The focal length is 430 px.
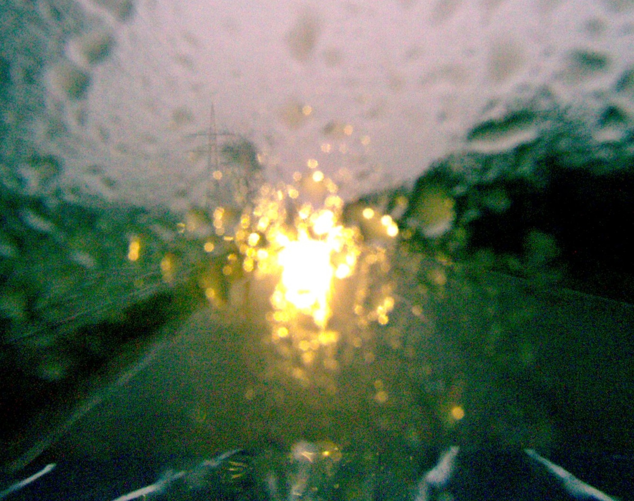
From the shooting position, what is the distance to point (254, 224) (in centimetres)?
3356

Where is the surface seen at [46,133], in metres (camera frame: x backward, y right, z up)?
(-7.63, -4.88, 2.12)

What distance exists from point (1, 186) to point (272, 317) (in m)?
5.01

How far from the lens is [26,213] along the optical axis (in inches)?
278

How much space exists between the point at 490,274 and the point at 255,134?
2462 cm

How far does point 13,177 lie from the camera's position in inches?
320

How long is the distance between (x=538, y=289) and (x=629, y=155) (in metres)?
7.25

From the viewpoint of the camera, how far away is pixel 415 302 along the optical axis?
31.0 feet

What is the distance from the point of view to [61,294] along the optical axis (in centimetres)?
2265

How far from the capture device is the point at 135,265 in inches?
1523

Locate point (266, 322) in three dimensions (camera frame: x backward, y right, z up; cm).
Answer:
(-781, -90, -129)

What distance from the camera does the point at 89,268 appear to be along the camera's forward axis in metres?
36.6

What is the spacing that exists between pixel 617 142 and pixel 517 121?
20.2 meters

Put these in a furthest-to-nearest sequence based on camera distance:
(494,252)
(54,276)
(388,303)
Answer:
(54,276), (494,252), (388,303)

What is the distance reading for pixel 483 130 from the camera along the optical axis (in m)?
35.7

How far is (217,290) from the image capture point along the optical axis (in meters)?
12.4

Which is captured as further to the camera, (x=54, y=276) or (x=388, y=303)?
(x=54, y=276)

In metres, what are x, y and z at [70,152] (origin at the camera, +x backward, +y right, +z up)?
(-8.16, -4.73, 1.89)

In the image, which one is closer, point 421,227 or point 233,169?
point 233,169

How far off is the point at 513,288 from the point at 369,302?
162 inches

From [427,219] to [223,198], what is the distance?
22593 mm

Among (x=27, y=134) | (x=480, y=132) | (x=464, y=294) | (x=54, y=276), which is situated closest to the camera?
(x=27, y=134)

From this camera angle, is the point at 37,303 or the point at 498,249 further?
the point at 498,249
